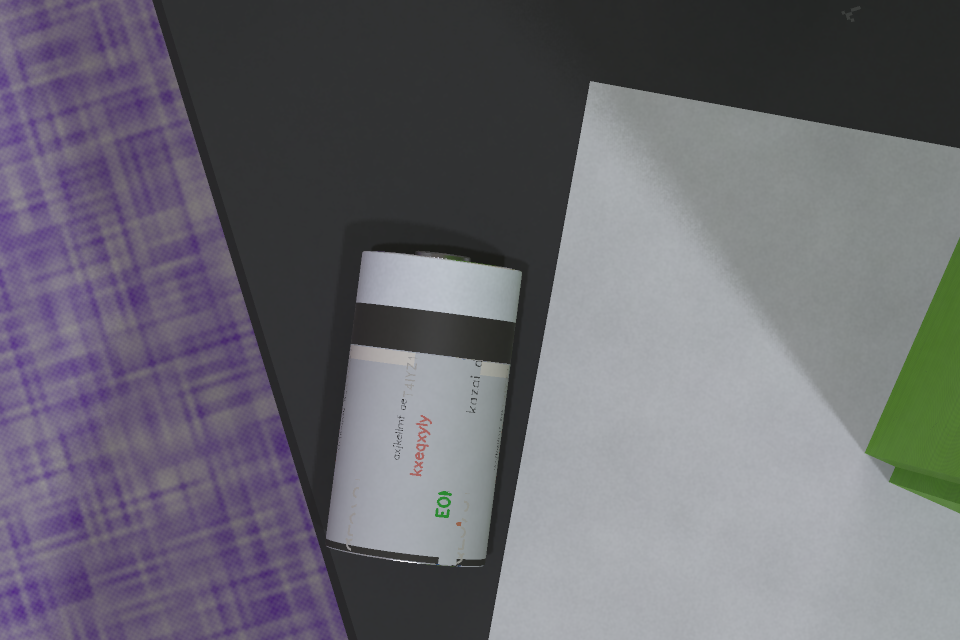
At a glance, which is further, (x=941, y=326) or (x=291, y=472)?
(x=291, y=472)

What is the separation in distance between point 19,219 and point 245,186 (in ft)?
2.355

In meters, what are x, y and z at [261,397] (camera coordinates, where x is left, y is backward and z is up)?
(0.100, -1.291, -0.036)

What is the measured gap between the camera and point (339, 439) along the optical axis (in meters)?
0.572

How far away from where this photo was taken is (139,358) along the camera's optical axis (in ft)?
4.235

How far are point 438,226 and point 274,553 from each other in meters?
0.714

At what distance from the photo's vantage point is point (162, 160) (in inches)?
50.87

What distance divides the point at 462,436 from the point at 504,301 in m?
0.029

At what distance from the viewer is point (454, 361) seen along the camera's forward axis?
0.560 metres

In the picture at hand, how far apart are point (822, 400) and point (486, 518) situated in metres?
0.078

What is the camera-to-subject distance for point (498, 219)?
0.593m

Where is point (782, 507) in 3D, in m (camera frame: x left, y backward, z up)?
(-0.064, -0.591, -0.039)

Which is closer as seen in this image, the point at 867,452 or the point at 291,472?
the point at 867,452

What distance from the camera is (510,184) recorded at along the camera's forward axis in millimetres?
593

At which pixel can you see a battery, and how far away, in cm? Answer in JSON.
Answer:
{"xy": [423, 408], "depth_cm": 55.9}

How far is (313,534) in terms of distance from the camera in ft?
4.232

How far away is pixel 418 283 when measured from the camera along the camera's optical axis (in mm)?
560
